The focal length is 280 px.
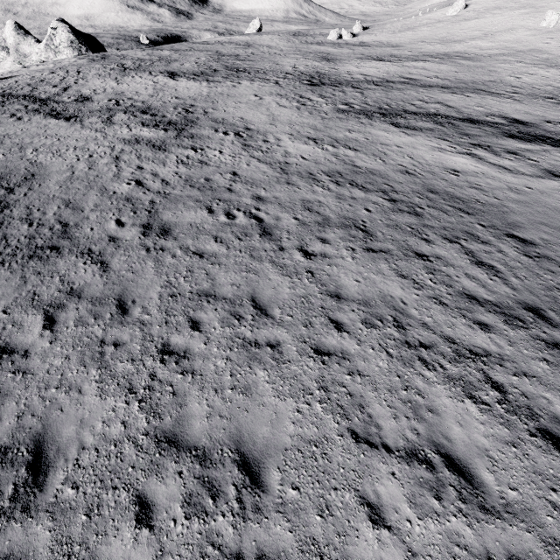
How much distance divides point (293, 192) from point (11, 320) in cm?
1160

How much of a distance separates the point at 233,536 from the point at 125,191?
46.8ft

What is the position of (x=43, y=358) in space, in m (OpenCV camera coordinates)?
(-6.05, 2.00, 7.16)

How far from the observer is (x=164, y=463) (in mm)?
5527

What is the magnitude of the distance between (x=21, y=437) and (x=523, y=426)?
1070 cm

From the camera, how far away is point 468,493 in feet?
17.1

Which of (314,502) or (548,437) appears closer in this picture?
(314,502)

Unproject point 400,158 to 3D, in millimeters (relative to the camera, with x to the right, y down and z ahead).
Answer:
(7379, -7432, 17172)

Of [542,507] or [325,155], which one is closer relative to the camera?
[542,507]

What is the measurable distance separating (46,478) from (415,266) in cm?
1114

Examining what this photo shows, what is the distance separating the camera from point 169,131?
20.5 m

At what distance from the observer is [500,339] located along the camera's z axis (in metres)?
7.73

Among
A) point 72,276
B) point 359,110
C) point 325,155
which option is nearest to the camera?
point 72,276

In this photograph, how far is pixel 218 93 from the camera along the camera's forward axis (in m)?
30.2

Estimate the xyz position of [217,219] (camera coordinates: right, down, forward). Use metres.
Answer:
(-2.68, -2.61, 12.01)

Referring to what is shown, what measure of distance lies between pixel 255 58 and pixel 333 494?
6573cm

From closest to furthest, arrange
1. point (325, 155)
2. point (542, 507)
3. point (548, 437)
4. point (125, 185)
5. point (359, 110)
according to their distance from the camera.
point (542, 507) → point (548, 437) → point (125, 185) → point (325, 155) → point (359, 110)

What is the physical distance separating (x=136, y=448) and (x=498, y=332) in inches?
375

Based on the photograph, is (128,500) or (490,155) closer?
(128,500)

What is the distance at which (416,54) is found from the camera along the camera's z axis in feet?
171

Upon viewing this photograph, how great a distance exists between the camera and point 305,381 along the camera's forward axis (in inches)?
267

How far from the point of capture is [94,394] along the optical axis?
256 inches

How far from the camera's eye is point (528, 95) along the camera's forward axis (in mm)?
30797
